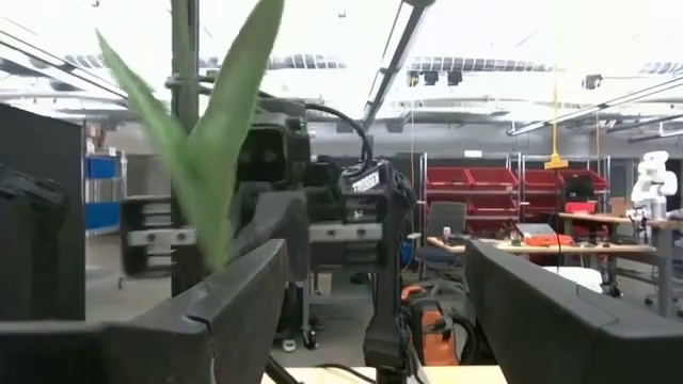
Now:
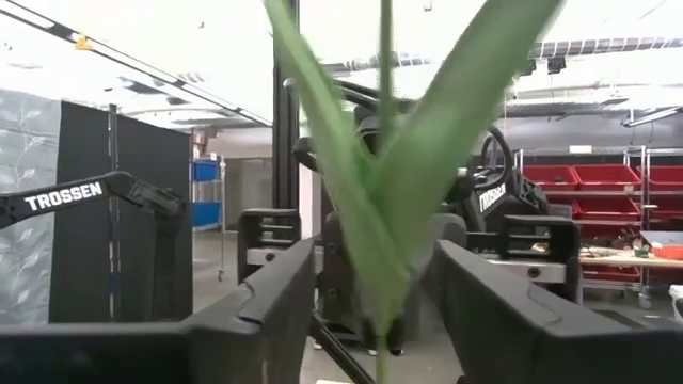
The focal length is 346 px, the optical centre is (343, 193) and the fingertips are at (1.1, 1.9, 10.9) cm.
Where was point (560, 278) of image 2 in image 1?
[380, 235]
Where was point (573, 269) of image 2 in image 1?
[391, 228]
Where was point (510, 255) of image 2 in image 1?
[347, 220]
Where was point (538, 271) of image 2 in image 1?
[364, 230]
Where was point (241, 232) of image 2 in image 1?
[123, 218]
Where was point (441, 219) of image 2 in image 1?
[288, 193]
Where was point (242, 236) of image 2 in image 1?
[124, 222]
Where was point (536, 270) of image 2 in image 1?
[362, 230]
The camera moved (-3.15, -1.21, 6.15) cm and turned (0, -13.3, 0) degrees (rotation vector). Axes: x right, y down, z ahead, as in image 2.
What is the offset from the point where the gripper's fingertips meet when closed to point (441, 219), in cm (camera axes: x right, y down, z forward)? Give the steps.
Match in image 1: (288, 193)
Lens distortion: small
Without the rotation = (288, 193) rotated by (0, 13.3, 0) degrees = (369, 193)
Parallax in x = 369 − 441 = -72 px
Pixels from centre = 369 − 343 = 26 px
Depth = (focal length × move right − pixels from centre × move ahead) / parallax = (346 × (-3.15) − 26 × 6.15) / (-72) = (-1089.9 − 159.9) / (-72) = -1249.8 / (-72) = 17.4 cm
Right of the camera = (x − centre x) × depth / focal length = (441 − 343) × 17.4 / 346 = 4.9 cm
Down from the camera = (y − centre y) × depth / focal length = (219 − 193) × 17.4 / 346 = 1.3 cm
From the fingertips = (right, down, depth) − fingertips = (4.9, 1.3, 17.4) − (1.1, 1.9, 10.9) = (3.8, -0.6, 6.5) cm
Between the fingers? no
